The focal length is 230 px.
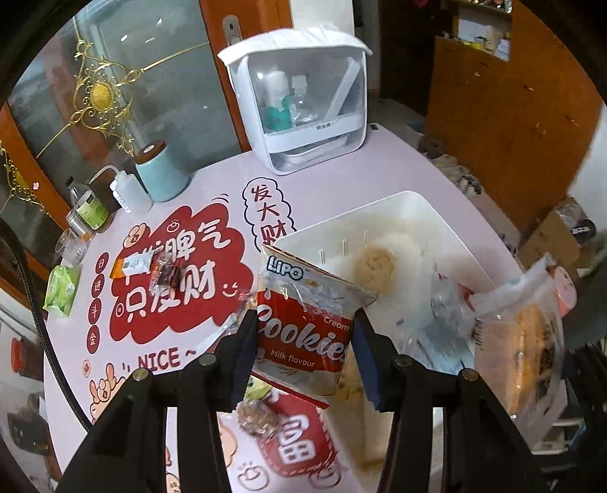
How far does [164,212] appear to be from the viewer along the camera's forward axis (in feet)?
1.57

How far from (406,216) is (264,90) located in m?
0.34

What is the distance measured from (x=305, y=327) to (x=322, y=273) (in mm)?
29

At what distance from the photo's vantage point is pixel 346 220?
301mm

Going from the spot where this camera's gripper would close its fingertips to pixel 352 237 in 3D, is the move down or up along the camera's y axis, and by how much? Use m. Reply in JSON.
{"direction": "up", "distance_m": 0.063}

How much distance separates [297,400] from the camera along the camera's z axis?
25.4cm

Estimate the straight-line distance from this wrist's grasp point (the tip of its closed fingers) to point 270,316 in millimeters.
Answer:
23

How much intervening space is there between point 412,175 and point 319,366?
1.565 ft

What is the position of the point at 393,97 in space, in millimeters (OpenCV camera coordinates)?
(1223, -2133, 2408)

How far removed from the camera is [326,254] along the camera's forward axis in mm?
338

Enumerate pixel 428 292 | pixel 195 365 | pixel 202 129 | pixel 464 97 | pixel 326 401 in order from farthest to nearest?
pixel 464 97 → pixel 202 129 → pixel 428 292 → pixel 326 401 → pixel 195 365

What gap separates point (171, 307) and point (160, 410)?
1.092 feet

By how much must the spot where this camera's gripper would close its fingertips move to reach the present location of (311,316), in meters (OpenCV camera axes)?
(0.005, -0.005, -0.016)

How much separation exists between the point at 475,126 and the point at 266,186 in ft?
5.78

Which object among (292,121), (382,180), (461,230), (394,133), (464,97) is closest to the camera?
(461,230)

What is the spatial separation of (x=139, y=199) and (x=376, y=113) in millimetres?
2553

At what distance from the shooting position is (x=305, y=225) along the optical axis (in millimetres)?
405

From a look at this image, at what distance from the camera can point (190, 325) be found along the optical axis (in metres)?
0.32

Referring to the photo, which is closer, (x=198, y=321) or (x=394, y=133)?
(x=198, y=321)

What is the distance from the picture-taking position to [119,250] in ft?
1.43

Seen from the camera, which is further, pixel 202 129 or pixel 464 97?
pixel 464 97

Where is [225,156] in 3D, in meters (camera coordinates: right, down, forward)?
(-0.220, -0.290, 0.606)

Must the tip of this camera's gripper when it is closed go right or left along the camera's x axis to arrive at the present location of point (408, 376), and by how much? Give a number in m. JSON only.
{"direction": "right", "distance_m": 0.037}

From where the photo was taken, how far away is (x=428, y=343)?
0.790 feet

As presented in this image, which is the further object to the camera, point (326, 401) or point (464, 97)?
point (464, 97)

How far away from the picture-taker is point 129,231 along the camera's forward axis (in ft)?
1.53

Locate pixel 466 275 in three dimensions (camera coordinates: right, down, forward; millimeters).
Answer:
(217, 24, 252)
